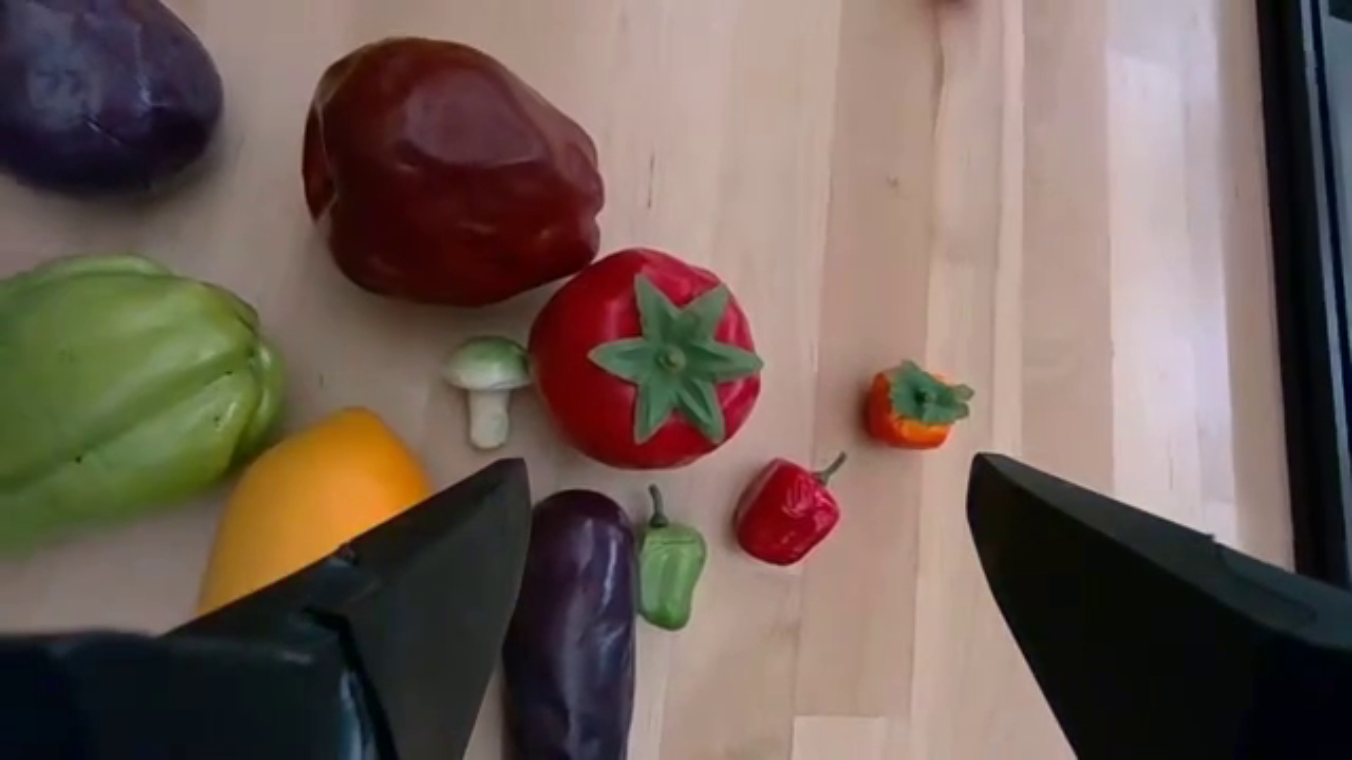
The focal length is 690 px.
To grasp the orange pepper at x=913, y=404, the gripper must open about 32 millimeters.
Side to side, the width of the red tomato is about 63 millimeters.
Of the small green pepper at x=672, y=552 and the purple eggplant at x=571, y=632, the one farther from the camera is the small green pepper.
